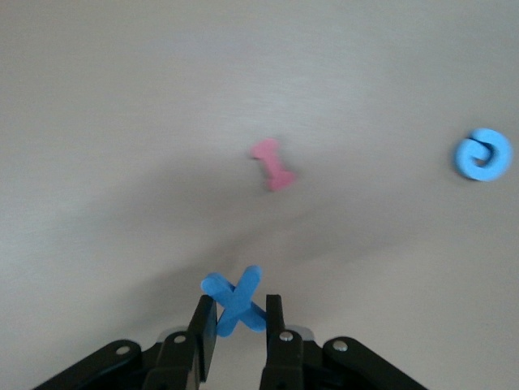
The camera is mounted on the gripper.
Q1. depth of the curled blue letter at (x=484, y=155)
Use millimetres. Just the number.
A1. 193

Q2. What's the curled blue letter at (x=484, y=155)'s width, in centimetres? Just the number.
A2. 3.2

